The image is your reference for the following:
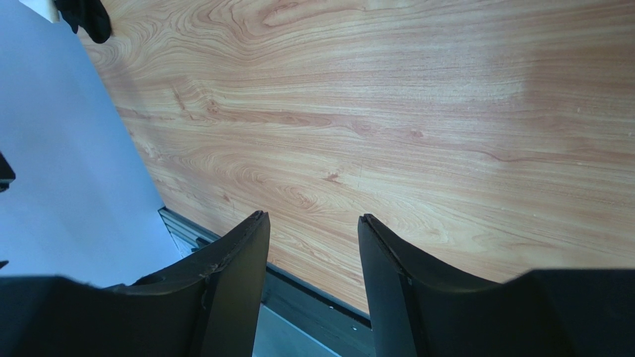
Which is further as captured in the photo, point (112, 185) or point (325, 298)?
point (112, 185)

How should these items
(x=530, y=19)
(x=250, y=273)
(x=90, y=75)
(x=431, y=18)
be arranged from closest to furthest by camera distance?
(x=250, y=273) < (x=530, y=19) < (x=431, y=18) < (x=90, y=75)

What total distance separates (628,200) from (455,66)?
11.9cm

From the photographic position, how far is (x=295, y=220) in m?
0.421

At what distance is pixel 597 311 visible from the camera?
1.24 inches

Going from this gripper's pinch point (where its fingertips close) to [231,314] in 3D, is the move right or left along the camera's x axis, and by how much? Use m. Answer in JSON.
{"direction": "left", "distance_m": 0.021}

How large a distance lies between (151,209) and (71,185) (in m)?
0.194

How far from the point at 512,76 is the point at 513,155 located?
50mm

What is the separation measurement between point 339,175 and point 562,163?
180 millimetres

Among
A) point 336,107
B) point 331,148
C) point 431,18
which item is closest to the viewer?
point 431,18

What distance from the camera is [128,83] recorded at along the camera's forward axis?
0.572m

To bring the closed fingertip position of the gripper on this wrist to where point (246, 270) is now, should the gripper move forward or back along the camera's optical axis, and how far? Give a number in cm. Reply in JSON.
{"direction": "back", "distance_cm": 4.7}

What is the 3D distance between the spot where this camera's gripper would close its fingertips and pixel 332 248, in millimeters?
254

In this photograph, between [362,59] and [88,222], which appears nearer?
[362,59]

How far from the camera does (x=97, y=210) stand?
0.772 metres

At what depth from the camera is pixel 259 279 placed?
0.124 meters

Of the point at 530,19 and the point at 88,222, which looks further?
the point at 88,222

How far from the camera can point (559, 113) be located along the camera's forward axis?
17.4 cm

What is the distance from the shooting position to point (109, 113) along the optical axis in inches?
29.64

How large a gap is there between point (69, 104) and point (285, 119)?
2.082ft

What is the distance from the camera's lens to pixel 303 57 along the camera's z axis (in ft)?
0.901

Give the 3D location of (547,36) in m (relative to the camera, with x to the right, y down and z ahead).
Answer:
(0.119, -0.072, 0.161)

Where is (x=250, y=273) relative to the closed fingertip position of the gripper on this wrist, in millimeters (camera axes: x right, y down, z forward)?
(-21, 15, -42)

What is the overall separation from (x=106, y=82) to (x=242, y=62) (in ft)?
1.570

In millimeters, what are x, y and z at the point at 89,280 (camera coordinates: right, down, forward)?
(-557, 256, 786)

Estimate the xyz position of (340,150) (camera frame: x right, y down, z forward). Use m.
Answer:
(0.025, -0.025, 0.301)

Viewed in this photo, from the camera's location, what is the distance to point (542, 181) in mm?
197
